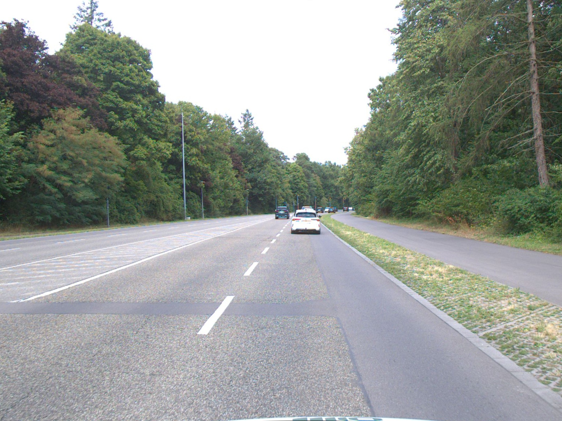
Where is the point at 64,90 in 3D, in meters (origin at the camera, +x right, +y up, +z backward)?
(-16.58, 8.76, -44.24)

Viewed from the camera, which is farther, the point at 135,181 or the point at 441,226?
the point at 135,181

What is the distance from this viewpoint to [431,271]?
13533 millimetres

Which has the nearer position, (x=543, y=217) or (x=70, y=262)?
(x=70, y=262)

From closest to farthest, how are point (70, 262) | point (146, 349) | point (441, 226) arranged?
1. point (146, 349)
2. point (70, 262)
3. point (441, 226)

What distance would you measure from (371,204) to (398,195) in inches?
1051

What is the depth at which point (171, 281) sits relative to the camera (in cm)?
1197

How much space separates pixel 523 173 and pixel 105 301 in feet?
84.3

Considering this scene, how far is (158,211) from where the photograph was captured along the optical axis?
66.0m

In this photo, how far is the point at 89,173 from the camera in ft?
155

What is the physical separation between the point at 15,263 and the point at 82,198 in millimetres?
25927

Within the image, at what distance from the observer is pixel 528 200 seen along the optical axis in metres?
22.3

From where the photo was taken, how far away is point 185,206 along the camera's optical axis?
77883 mm

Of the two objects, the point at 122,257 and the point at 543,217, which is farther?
the point at 543,217

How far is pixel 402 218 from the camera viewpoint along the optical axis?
51265mm

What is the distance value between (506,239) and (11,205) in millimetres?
31347

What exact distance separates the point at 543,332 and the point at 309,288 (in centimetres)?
484

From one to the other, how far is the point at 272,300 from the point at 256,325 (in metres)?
1.98

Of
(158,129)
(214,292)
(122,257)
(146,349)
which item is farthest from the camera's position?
(158,129)

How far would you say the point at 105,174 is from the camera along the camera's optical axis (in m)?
44.1

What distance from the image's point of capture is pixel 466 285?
1104 centimetres

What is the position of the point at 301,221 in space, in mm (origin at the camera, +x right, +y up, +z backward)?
(1214, -585, -32763)

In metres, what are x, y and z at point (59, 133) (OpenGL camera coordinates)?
(-15.03, 5.00, -39.21)
